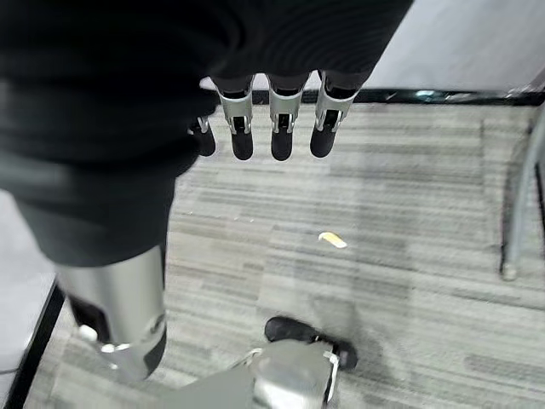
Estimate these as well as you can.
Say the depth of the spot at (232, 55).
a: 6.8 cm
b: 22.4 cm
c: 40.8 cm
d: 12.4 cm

a

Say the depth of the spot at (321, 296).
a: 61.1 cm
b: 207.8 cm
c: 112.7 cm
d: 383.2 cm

a

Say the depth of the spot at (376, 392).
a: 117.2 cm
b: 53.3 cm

b

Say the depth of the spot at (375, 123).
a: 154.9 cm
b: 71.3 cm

b

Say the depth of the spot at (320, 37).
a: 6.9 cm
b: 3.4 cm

a

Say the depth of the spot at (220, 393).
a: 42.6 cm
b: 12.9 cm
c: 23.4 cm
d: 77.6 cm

c

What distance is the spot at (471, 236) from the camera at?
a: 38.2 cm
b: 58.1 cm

b

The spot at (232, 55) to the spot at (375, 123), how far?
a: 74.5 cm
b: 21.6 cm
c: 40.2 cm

a

